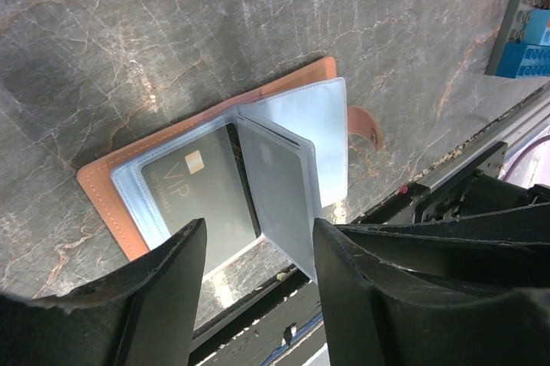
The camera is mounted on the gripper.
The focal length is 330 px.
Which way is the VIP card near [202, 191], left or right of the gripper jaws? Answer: Left.
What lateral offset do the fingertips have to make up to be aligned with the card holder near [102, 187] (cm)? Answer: 7.2 cm left.
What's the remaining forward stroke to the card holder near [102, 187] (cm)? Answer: 1.5 cm.
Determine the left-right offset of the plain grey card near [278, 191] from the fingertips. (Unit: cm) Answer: 1.0 cm right.
